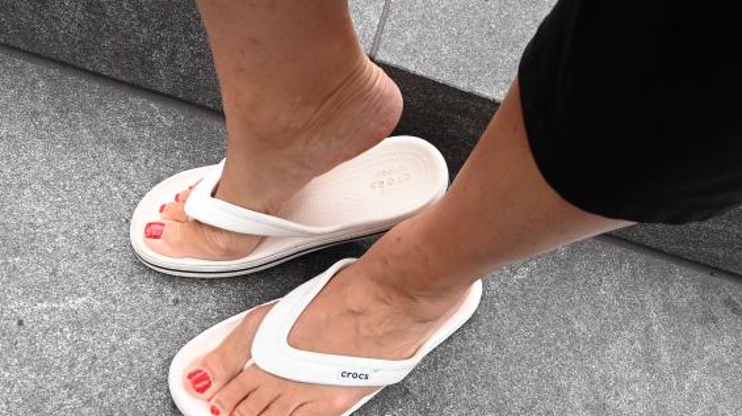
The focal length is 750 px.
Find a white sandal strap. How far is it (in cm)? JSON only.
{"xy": [335, 365], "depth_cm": 52.4}
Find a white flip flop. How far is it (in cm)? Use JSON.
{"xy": [309, 213], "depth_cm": 59.1}
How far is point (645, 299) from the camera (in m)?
0.710
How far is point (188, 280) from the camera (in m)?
0.591
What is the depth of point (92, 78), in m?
0.689
